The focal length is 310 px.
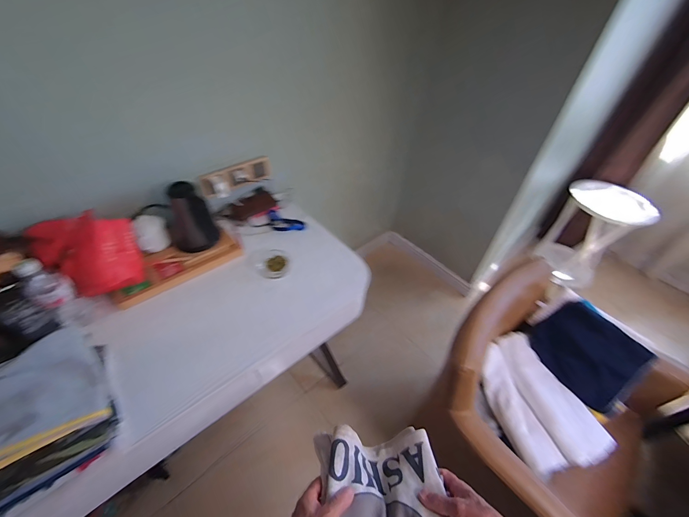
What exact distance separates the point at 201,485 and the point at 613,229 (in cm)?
222.1

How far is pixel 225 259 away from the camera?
995mm

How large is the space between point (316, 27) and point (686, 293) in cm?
250.5

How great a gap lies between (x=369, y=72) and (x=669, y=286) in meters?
2.156

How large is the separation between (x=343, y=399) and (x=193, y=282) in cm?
88.3

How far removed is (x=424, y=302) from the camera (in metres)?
1.789

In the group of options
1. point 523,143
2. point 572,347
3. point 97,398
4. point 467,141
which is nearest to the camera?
point 97,398

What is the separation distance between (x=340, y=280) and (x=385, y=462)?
1.788 ft

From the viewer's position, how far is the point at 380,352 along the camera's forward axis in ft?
5.216

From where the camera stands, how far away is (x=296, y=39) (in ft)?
4.641

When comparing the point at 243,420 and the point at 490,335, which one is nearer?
the point at 490,335

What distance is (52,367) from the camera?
574mm

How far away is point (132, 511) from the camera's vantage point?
110.4 centimetres

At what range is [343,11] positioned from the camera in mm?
1467

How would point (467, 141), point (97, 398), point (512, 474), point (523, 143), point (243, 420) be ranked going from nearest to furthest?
1. point (97, 398)
2. point (512, 474)
3. point (243, 420)
4. point (523, 143)
5. point (467, 141)

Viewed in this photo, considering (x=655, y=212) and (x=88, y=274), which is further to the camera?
(x=655, y=212)

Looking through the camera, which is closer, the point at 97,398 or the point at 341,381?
the point at 97,398

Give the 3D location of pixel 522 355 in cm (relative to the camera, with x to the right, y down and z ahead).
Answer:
(56.4, 30.9, 97.1)

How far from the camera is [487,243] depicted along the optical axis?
5.977 feet

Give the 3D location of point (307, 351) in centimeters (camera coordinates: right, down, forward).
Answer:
(-12.4, 31.1, 101.7)

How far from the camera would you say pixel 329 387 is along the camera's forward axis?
1447mm

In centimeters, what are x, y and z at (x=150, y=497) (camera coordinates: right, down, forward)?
(-72.1, 88.9, 113.2)

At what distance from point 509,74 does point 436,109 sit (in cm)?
37.7
